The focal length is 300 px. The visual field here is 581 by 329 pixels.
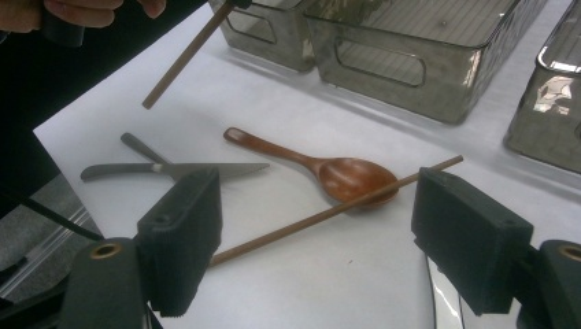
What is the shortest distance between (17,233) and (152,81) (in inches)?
53.94

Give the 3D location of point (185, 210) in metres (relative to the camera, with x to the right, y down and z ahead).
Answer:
(-0.025, 0.011, 0.071)

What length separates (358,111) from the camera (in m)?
0.286

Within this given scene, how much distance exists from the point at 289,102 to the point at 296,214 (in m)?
0.133

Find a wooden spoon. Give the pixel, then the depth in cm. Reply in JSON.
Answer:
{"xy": [322, 167], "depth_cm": 24.4}

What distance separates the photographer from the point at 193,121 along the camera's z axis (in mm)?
343

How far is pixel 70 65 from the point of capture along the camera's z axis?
1049mm

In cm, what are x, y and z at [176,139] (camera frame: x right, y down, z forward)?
(-12.8, -2.9, 33.4)

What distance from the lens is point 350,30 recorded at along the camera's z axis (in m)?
0.241

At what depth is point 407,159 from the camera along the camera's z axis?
0.242 m

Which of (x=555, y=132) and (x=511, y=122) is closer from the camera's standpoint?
(x=555, y=132)

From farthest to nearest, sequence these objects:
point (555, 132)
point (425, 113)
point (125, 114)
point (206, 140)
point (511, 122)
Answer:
point (125, 114) > point (206, 140) > point (425, 113) > point (511, 122) > point (555, 132)

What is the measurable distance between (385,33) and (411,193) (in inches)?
4.78

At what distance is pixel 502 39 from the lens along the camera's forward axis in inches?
8.48

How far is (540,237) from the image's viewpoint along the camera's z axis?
186 mm

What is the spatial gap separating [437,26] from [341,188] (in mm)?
229

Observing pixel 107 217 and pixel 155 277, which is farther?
pixel 107 217

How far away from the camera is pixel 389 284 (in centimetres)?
19.4
